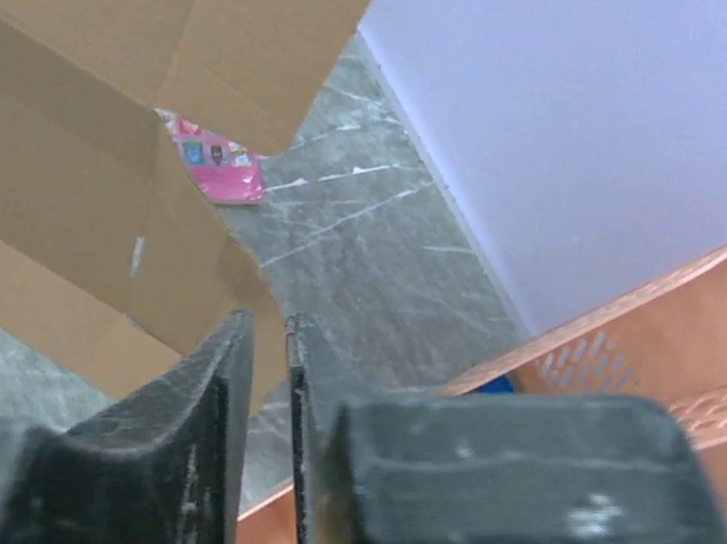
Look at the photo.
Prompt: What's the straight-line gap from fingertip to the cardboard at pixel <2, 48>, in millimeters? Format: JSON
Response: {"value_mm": 196}

